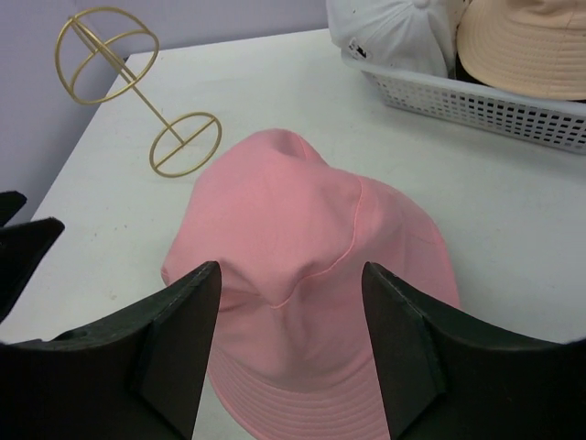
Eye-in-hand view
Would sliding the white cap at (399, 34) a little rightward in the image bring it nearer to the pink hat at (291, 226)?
No

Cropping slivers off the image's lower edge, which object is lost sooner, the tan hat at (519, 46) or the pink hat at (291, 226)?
The pink hat

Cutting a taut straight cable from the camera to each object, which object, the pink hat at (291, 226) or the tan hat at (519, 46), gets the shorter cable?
The pink hat

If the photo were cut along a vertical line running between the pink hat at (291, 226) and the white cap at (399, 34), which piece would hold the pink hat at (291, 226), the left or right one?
Left

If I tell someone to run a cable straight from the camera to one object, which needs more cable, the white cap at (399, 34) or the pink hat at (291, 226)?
The white cap

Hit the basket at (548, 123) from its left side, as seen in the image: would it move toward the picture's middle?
No

